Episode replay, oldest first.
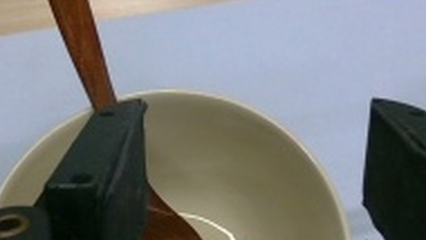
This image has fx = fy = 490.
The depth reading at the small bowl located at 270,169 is 196 mm.
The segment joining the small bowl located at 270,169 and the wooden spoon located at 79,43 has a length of 89 mm.
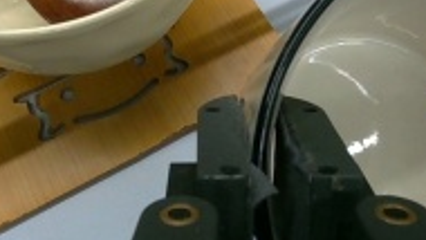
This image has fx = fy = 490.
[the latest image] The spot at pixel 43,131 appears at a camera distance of 185 mm.
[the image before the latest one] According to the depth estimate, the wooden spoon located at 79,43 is 184 mm from the camera.
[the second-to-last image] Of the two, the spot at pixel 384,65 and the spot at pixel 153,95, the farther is the spot at pixel 384,65.
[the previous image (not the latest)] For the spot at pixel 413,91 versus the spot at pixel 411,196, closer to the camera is the spot at pixel 411,196.
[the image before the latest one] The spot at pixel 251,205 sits 210 mm from the camera.
